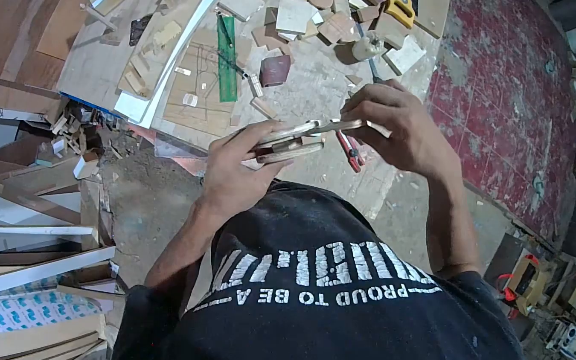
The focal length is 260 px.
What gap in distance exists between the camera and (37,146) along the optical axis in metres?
0.973

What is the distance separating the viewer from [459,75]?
4.386 ft

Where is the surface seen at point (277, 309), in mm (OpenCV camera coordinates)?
(-8, 110, 205)

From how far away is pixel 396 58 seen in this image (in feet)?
2.175

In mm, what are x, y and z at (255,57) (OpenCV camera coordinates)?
(-84, -332, 651)

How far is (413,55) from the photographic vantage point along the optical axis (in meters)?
0.676

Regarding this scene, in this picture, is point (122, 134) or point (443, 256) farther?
point (122, 134)

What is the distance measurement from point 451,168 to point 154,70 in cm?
68.6

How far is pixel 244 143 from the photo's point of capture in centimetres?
28.4

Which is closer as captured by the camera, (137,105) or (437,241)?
(437,241)

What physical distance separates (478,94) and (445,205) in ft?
5.401

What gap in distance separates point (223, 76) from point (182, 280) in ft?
1.711

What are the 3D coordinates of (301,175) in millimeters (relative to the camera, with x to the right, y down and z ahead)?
(38, -11, 718)

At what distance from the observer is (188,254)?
320 mm

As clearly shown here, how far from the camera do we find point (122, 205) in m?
1.386

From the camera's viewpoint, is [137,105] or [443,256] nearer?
[443,256]

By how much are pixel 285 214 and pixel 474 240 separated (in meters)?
0.302

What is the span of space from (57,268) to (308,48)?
1.780 meters

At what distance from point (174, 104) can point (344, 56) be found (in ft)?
1.606

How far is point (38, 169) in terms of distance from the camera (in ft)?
3.182

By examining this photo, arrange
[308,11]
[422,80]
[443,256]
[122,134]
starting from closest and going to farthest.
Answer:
[443,256] → [308,11] → [422,80] → [122,134]

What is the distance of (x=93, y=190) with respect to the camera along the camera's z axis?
4.367 ft

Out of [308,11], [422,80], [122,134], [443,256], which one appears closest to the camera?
[443,256]
